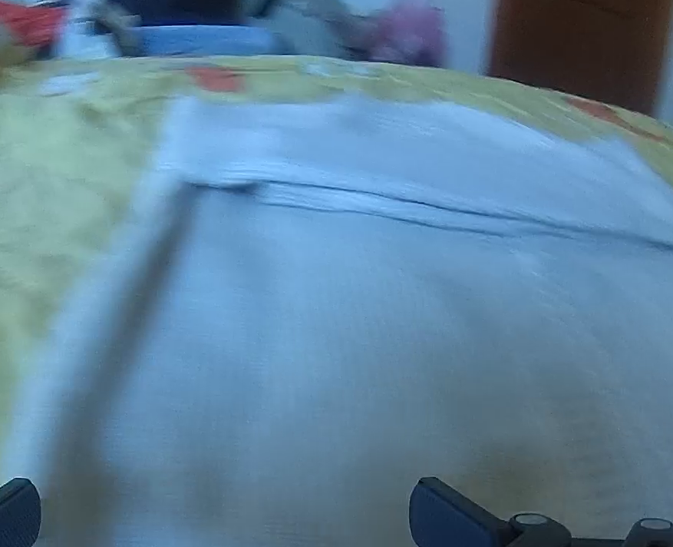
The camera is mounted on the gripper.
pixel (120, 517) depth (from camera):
6.1 inches.
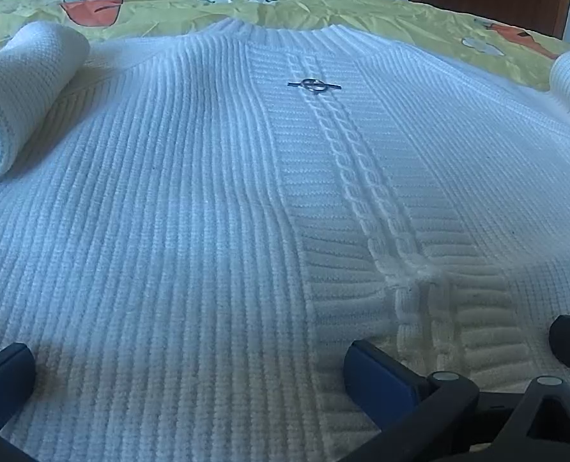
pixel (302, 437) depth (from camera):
5.0 inches.
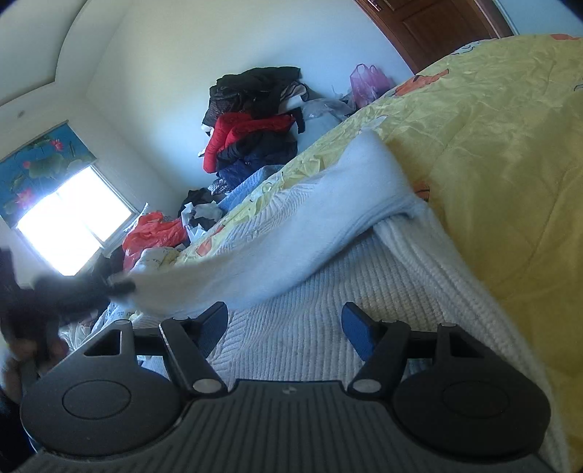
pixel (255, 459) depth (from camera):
1.4 inches.
